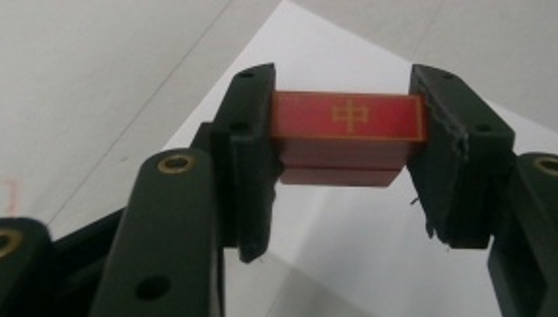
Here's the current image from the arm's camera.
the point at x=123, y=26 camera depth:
21 centimetres.
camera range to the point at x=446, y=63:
19 centimetres.
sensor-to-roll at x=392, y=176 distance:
Not in the image.
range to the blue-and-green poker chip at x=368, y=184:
Blue-and-green poker chip not visible.
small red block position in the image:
x=348, y=129
